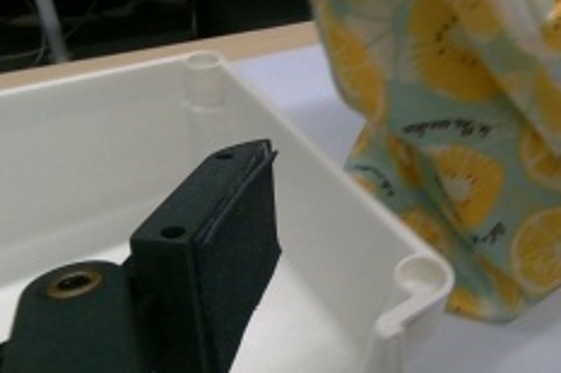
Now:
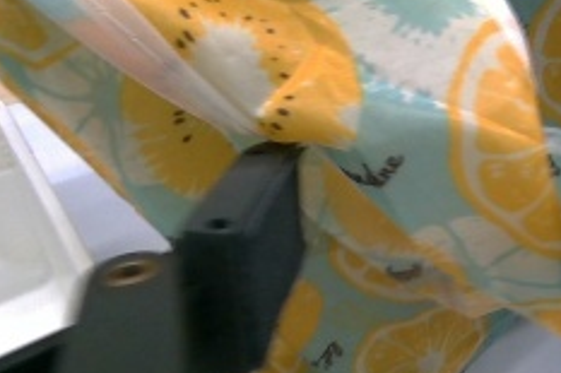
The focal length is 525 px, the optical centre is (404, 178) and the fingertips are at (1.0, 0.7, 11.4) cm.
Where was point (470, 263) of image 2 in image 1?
out of view
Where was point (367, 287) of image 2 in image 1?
[534, 175]
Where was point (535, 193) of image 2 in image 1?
out of view
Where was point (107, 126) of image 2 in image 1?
[395, 39]
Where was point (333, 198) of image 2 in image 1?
[541, 94]
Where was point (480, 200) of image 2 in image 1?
out of view
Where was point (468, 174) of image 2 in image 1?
out of view
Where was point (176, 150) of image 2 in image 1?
[434, 59]
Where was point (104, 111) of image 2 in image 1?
[396, 29]
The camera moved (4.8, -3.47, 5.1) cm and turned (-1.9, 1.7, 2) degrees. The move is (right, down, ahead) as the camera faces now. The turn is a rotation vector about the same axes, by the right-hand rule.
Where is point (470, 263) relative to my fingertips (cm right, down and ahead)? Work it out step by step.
Same point in image 1: out of view, so can't triangulate
Depth ≈ 11.1 cm
Right of the camera = (x - centre x) · depth / focal length = (470 - 404) · 11.1 / 525 = 1.4 cm
Down from the camera = (y - centre y) · depth / focal length = (263 - 178) · 11.1 / 525 = 1.8 cm
Offset = (right, down, depth) - fingertips = (1.4, 1.8, 11.1) - (1.0, 0.7, 11.4) = (0.4, 1.1, -0.3) cm
Is that point where the fingertips would close? yes
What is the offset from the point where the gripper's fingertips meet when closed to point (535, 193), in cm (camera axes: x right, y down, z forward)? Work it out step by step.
Same point in image 1: out of view, so can't triangulate
Depth ≈ 8.8 cm
Right of the camera = (x - centre x) · depth / focal length = (535 - 404) · 8.8 / 525 = 2.2 cm
Down from the camera = (y - centre y) · depth / focal length = (193 - 178) · 8.8 / 525 = 0.3 cm
Offset = (right, down, depth) - fingertips = (2.2, 0.3, 8.8) - (1.0, 0.7, 11.4) = (1.2, -0.4, -2.6) cm
Is that point where the fingertips would close? maybe
